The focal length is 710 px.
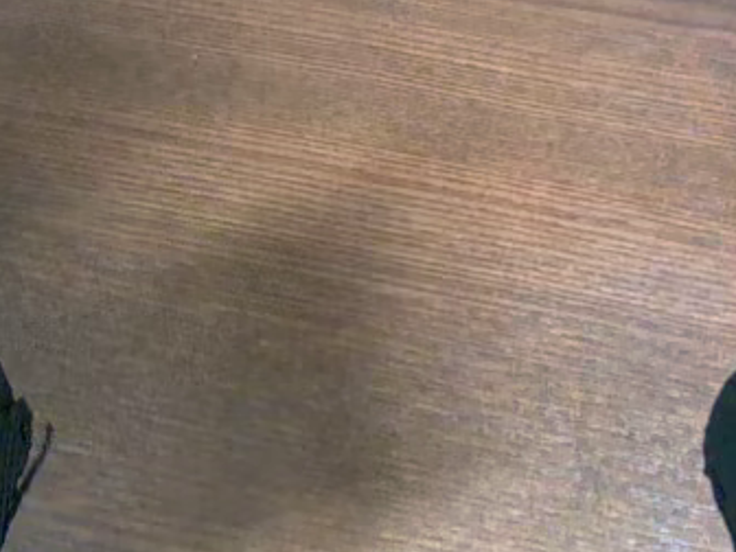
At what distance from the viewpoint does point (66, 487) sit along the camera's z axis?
170 millimetres

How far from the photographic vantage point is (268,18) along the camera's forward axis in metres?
0.222

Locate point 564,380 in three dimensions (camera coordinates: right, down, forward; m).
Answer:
(0.051, 0.027, 0.183)

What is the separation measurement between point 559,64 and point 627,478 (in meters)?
0.123

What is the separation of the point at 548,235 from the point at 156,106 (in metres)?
0.119

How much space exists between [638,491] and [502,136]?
0.104 metres

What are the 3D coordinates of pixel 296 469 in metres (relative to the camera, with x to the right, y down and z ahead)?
(-0.017, 0.047, 0.173)

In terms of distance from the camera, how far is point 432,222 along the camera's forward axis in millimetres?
198

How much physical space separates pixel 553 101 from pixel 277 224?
91 millimetres

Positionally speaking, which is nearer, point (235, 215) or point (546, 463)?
point (546, 463)

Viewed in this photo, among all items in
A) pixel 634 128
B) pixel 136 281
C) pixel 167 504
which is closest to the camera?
pixel 167 504

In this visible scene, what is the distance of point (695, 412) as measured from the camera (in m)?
0.181

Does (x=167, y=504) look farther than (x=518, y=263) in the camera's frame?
No

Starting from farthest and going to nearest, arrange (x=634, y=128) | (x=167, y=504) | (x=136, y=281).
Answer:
1. (x=634, y=128)
2. (x=136, y=281)
3. (x=167, y=504)

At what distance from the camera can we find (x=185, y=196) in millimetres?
199

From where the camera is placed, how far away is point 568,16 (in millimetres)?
226

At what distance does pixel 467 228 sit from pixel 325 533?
0.290 ft

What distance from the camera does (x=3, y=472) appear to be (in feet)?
0.320

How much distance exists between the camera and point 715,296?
0.193m

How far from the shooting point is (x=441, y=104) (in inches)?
8.36

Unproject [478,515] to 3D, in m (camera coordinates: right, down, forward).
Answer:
(0.027, 0.058, 0.170)
